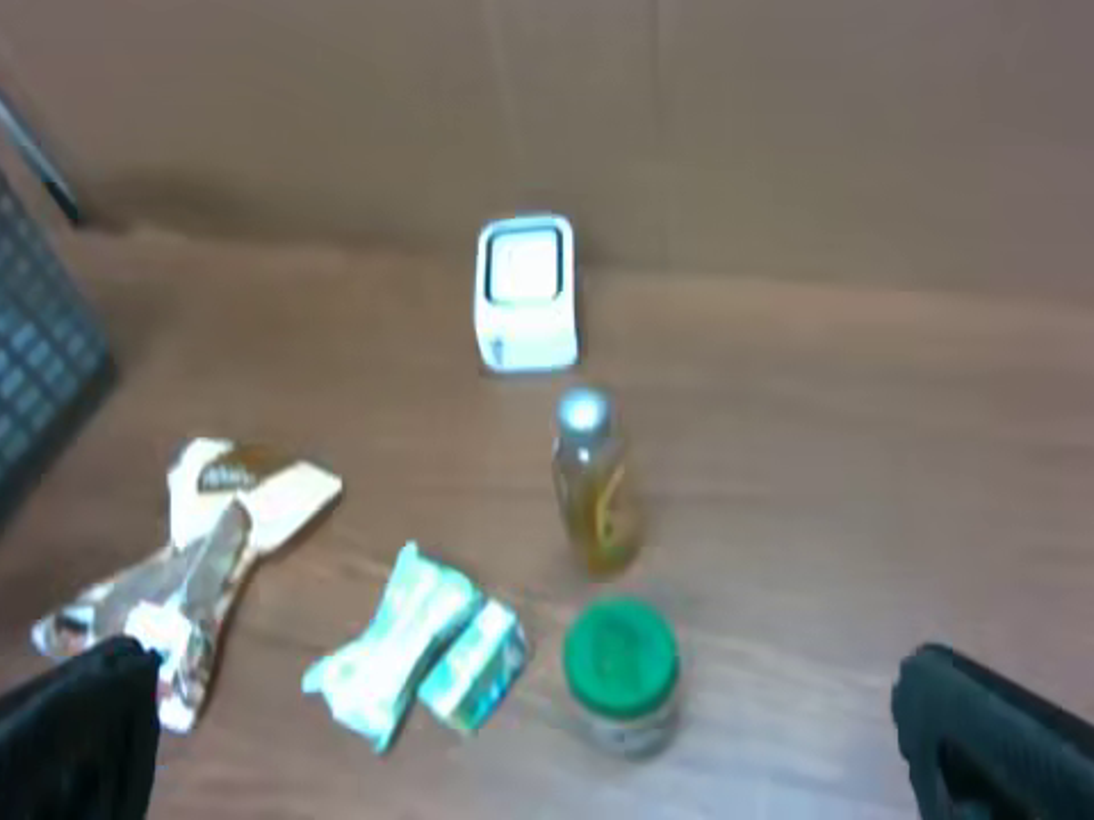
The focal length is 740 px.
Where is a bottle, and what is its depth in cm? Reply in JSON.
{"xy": [600, 515], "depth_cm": 47.7}
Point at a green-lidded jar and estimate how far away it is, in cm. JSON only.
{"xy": [621, 648], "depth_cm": 42.0}
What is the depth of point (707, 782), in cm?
44.1
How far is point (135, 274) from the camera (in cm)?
91.7
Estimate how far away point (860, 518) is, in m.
0.536
